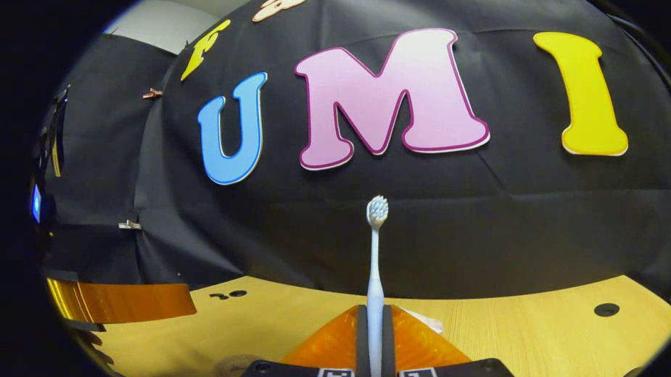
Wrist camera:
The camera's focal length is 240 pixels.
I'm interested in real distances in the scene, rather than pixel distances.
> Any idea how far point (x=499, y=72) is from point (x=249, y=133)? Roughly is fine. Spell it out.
Fifty-six centimetres
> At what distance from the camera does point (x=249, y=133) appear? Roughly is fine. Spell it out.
Fifty-five centimetres
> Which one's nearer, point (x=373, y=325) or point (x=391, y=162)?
Point (x=373, y=325)
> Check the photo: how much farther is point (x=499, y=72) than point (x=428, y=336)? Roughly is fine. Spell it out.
Twenty centimetres
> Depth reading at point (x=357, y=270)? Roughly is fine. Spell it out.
Forty-eight centimetres
